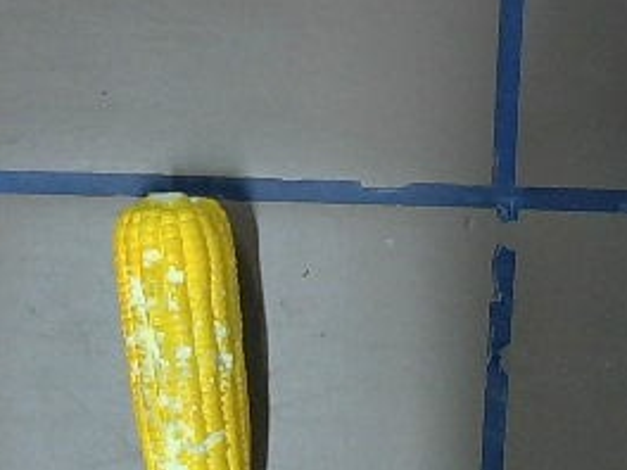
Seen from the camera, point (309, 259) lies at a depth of 48.0 cm.
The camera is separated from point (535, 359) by 48.1 cm.
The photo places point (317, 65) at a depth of 46.7 cm.
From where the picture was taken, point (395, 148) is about 47.0 cm away.
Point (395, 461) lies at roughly 49.2 cm from the camera.
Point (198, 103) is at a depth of 47.3 cm.
